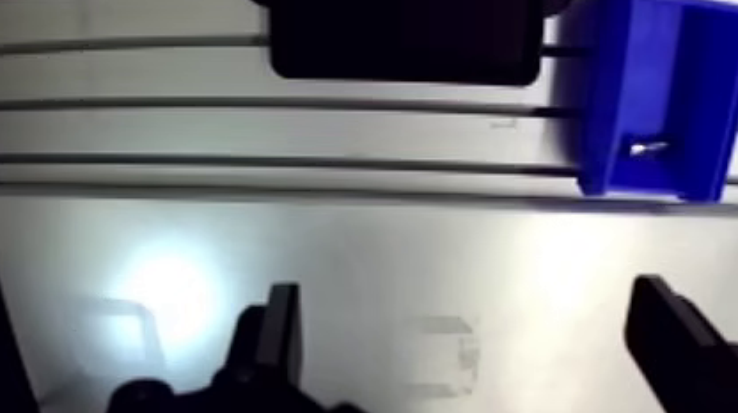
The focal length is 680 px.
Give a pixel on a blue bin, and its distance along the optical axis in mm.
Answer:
(612, 71), 453 mm

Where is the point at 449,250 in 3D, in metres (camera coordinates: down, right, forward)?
(0.037, 0.068, 0.568)

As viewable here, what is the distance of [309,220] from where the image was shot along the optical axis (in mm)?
558

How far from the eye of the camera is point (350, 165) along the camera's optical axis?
1.807 feet

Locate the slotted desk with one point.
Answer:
(307,268)

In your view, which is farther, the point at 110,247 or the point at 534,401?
the point at 534,401

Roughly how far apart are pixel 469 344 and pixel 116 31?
40.8 centimetres

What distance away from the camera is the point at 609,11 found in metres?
0.461

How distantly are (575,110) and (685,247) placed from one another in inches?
6.54

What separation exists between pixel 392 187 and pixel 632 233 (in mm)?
211

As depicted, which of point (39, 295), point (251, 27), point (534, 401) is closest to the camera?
point (251, 27)

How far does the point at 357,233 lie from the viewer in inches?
22.16

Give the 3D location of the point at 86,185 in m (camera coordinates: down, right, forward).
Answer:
(-0.019, -0.245, 0.557)

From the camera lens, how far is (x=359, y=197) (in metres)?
0.553

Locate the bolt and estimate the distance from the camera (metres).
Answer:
[643, 146], 0.524 metres

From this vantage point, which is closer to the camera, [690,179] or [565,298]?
[690,179]

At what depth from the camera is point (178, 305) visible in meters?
0.598

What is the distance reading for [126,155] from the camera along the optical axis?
0.546 m

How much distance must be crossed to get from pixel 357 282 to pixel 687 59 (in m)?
0.335

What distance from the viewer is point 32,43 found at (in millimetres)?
504

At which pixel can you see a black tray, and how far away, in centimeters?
(407, 27), 49.0 centimeters
